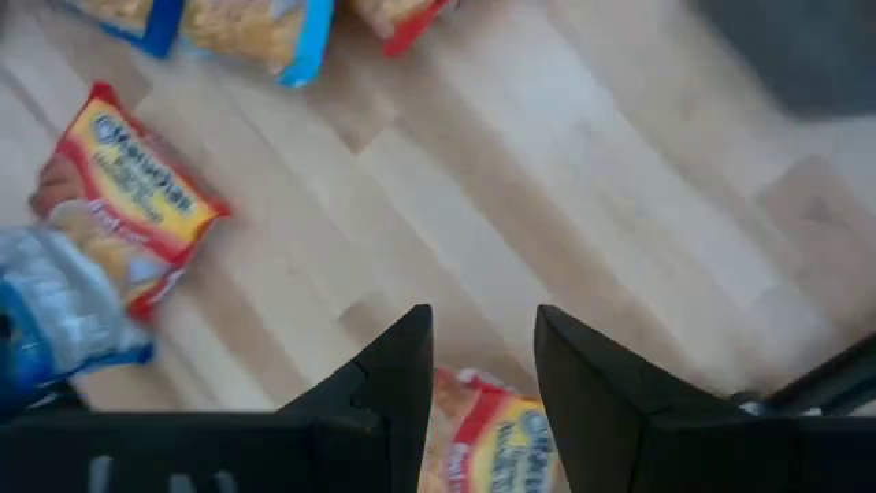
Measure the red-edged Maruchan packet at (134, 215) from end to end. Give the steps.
Actual size ~ 13.1 cm
Opposite edges: (60, 139), (185, 267)
Size in the image = sqrt((185 - 60)**2 + (267 - 139)**2) = 179 px
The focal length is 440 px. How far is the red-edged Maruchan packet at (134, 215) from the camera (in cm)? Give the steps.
Depth = focal length * actual size / size in the image = 440 * 13.1 / 179 = 32.2 cm
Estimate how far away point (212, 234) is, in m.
0.341
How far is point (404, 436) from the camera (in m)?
0.072
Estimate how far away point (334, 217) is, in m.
0.321
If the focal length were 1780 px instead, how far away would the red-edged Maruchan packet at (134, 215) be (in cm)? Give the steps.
Depth = focal length * actual size / size in the image = 1780 * 13.1 / 179 = 130.3 cm
